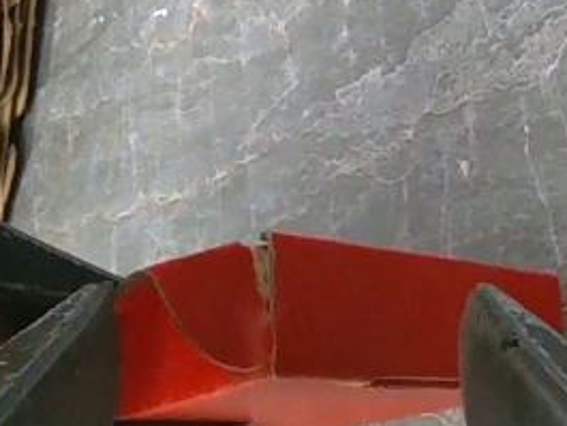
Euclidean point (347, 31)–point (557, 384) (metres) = 0.193
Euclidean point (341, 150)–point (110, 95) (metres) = 0.167
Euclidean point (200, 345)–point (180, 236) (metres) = 0.191
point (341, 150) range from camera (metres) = 0.273
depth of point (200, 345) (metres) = 0.150
